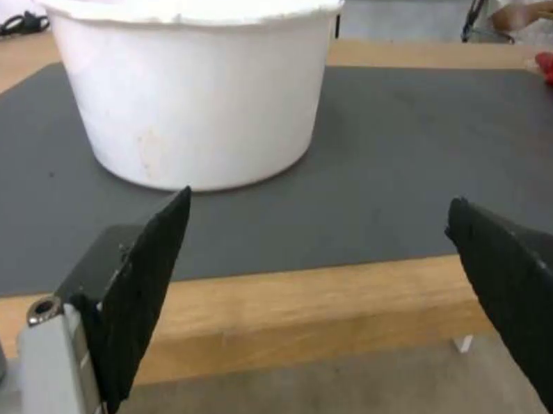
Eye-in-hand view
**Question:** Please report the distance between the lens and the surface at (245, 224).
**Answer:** Approximately 223 mm.

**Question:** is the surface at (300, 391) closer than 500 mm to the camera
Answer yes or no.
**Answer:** No.

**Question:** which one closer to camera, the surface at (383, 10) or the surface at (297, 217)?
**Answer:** The surface at (297, 217).

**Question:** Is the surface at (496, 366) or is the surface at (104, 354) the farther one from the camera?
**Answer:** The surface at (496, 366).

